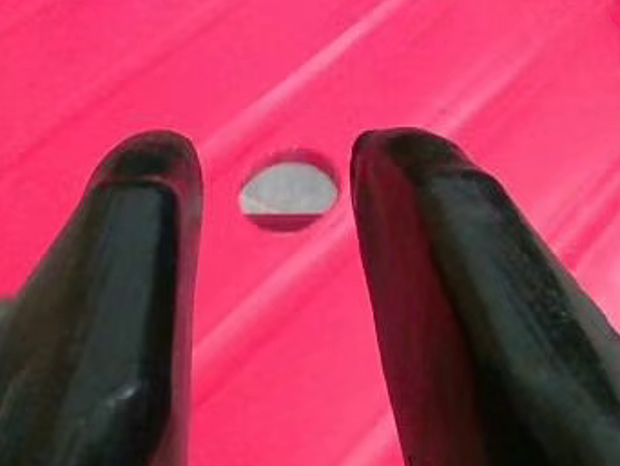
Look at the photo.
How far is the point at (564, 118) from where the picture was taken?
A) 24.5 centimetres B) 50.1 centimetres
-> A) 24.5 centimetres
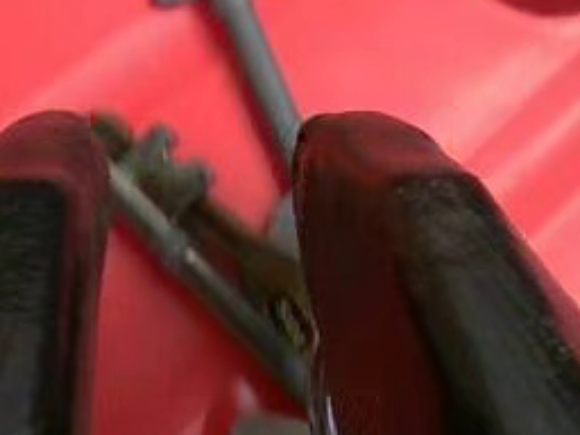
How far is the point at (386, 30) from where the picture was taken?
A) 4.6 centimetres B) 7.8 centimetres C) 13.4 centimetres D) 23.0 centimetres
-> C) 13.4 centimetres
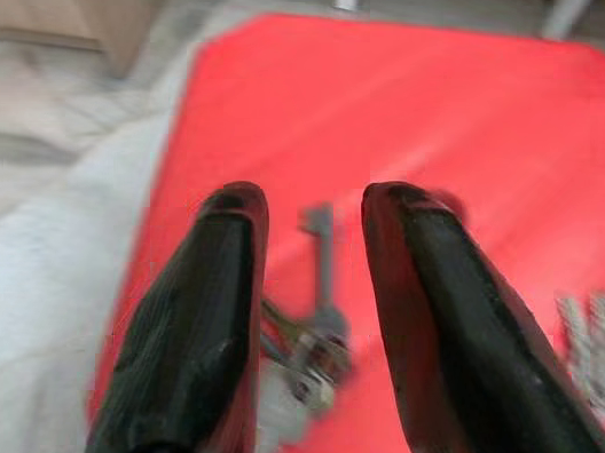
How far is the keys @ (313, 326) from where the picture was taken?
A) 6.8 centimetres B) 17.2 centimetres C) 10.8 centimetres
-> B) 17.2 centimetres
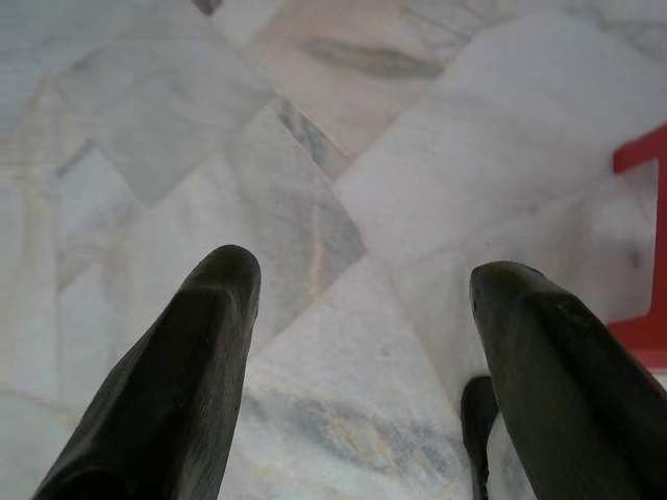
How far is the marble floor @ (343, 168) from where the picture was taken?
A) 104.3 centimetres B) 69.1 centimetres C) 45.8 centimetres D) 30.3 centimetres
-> B) 69.1 centimetres
